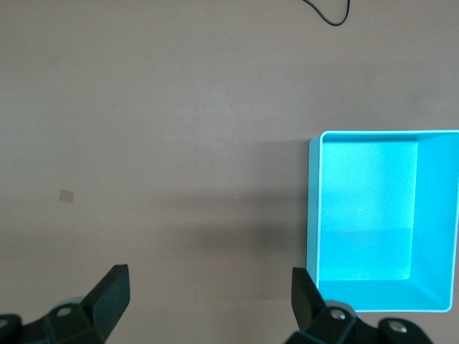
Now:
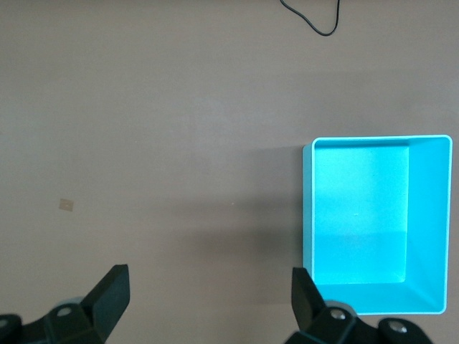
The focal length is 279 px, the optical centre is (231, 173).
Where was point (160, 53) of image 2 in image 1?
[164, 41]
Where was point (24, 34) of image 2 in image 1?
[23, 18]
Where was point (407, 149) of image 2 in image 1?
[416, 144]
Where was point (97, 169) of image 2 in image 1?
[99, 160]
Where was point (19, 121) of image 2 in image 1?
[18, 109]
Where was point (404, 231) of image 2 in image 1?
[410, 227]
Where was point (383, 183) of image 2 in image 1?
[390, 178]
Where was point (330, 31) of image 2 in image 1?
[340, 21]
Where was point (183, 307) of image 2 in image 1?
[184, 301]
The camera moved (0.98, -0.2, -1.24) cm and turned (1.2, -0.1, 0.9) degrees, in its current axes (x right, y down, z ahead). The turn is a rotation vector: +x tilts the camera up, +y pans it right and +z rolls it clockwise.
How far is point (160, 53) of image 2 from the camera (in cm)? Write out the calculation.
Same point in image 1: (164, 41)
Lens distortion: small
With the camera's turn undone = (164, 41) rotated by (-1.2, 0.1, -0.9) degrees = (163, 49)
Shift in y = 49 - 53 = -4 px, too small to triangulate
Depth ≈ 56.4 cm
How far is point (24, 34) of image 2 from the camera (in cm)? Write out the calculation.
Same point in image 1: (23, 18)
Lens distortion: small
With the camera's turn undone = (23, 18) rotated by (-1.2, 0.1, -0.9) degrees = (24, 29)
Shift in y = 29 - 34 = -5 px, too small to triangulate
Depth ≈ 56.3 cm
